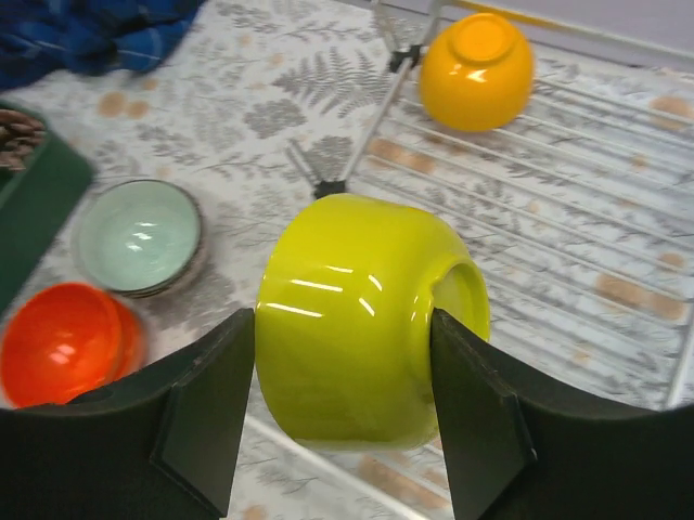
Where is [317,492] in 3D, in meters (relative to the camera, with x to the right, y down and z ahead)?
(-0.026, 0.197, 0.365)

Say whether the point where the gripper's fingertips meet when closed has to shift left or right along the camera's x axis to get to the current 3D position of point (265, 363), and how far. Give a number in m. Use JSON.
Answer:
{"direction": "left", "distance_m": 0.027}

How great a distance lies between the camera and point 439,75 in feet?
1.233

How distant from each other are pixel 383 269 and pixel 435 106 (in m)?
0.303

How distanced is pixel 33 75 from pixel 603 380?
0.749 metres

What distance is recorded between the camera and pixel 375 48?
50.5cm

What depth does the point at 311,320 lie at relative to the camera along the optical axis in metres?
0.140

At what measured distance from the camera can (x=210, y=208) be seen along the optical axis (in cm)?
46.7

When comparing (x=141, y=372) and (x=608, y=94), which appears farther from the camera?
(x=608, y=94)

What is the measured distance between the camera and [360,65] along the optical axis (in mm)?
499

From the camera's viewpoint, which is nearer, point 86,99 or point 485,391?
point 485,391

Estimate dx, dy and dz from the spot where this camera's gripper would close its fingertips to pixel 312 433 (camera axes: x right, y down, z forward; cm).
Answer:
(-1.1, 4.1, 0.1)

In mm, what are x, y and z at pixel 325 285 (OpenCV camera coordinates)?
(-7, 7, 142)

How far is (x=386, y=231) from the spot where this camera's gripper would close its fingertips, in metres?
0.035

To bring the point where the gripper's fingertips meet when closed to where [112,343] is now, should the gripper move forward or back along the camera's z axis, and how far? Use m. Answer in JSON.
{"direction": "forward", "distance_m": 0.219}

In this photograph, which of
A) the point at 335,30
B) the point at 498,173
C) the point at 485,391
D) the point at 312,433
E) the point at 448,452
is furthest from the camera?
the point at 335,30

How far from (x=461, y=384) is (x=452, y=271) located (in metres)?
0.066

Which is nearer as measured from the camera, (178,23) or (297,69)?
(297,69)

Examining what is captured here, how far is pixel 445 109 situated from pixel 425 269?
28.7 cm

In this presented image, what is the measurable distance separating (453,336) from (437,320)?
0.018 meters

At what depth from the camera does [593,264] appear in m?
0.392

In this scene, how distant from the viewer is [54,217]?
0.468 m

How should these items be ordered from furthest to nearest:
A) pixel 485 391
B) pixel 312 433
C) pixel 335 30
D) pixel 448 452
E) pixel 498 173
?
pixel 335 30
pixel 498 173
pixel 312 433
pixel 448 452
pixel 485 391

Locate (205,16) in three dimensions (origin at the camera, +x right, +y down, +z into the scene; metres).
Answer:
(-0.189, -0.330, 0.560)

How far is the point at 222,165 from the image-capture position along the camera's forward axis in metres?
0.482

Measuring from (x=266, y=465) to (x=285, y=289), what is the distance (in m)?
0.293

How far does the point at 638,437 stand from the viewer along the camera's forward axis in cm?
4.4
